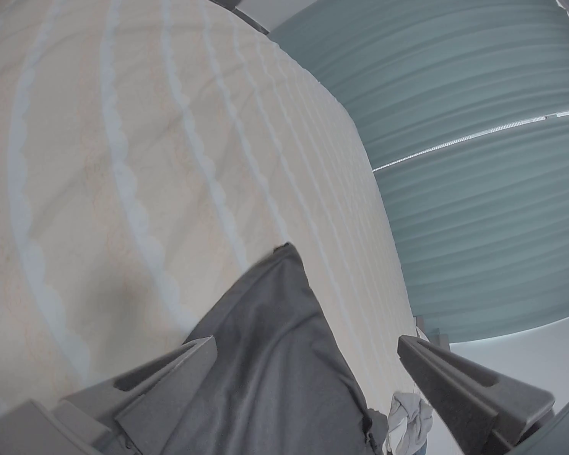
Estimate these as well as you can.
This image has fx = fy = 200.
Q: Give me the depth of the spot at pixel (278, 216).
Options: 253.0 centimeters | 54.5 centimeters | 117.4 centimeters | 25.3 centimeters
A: 25.3 centimeters
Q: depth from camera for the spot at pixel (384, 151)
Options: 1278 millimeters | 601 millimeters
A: 1278 millimeters
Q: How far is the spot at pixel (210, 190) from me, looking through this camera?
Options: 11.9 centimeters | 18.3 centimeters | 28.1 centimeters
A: 18.3 centimeters
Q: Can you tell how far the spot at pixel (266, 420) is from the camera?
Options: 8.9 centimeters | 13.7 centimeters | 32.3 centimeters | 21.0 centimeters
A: 13.7 centimeters
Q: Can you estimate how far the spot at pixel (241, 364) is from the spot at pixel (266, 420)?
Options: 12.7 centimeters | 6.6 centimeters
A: 6.6 centimeters
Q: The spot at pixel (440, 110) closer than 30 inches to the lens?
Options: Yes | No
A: No
